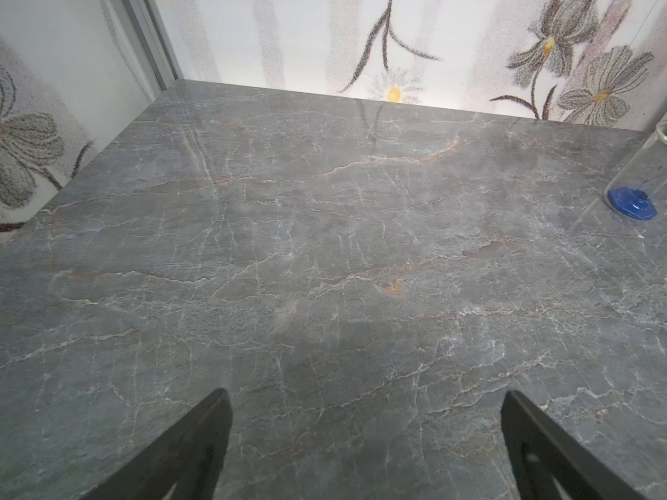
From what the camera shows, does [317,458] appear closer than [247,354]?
Yes

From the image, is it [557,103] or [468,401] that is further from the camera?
[557,103]

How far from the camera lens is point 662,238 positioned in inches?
8.83

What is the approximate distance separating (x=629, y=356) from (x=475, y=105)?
347 mm

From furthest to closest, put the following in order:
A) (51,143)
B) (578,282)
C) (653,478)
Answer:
1. (51,143)
2. (578,282)
3. (653,478)

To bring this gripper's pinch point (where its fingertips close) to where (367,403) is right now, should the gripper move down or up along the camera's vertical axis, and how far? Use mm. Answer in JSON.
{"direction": "down", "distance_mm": 31}

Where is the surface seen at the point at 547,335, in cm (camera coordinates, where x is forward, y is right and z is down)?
(17.5, 14.5, 5.4)

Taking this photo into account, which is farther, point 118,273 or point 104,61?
point 104,61

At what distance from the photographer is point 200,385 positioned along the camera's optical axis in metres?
0.164

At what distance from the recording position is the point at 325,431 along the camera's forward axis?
14.9 cm

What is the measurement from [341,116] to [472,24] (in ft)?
0.642

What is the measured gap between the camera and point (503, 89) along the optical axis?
14.59 inches

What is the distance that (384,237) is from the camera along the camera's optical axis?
0.227 meters

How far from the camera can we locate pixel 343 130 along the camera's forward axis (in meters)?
0.327

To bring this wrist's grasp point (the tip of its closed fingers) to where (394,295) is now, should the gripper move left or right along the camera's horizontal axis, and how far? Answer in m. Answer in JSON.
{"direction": "right", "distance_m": 0.033}

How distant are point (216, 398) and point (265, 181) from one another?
19.5cm

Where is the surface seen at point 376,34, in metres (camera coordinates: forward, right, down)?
(0.351, 0.056, -0.258)

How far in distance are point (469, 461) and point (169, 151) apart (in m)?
0.341

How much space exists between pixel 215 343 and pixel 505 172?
0.304 metres

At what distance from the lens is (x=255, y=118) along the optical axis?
0.338m

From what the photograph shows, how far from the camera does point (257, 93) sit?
0.378m

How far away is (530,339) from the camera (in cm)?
17.4

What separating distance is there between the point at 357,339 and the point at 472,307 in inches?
3.33

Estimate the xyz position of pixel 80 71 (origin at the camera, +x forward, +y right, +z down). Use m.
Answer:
(0.315, -0.257, -0.171)

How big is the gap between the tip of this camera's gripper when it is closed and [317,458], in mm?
69

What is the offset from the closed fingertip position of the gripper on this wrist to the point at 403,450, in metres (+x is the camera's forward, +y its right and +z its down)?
(0.047, 0.026, 0.047)

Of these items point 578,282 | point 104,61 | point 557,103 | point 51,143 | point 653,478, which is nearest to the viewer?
point 653,478
